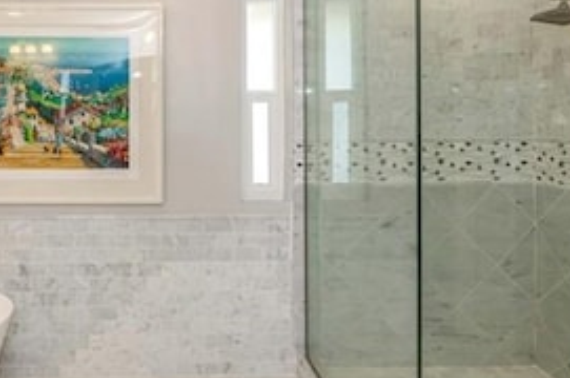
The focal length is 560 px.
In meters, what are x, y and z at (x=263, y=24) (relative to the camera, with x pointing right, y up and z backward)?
(-0.12, 0.88, -2.93)

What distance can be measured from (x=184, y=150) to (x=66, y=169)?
2.04 ft

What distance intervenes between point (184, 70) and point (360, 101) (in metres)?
0.90

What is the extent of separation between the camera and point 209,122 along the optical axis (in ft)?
9.48

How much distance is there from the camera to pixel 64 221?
2.77 metres

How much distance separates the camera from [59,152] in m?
2.71

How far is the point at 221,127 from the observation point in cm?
291

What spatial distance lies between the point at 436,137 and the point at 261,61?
0.99 meters

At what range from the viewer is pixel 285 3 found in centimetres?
292

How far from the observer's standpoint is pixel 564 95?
2.45m

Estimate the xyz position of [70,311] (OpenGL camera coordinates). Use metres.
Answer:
(-1.12, -0.63, -2.84)

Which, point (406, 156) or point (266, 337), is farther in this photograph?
point (266, 337)

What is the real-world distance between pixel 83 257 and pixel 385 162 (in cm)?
156

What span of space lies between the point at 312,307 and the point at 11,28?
213 cm

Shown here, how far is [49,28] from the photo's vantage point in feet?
8.50

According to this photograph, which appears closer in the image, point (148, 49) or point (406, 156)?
point (406, 156)

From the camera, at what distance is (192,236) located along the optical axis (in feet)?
9.64

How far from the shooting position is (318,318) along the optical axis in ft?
10.2

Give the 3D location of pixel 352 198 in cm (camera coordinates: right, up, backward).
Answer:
(28, -2, -277)

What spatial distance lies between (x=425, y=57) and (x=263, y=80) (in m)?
1.00

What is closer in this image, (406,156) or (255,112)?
(406,156)
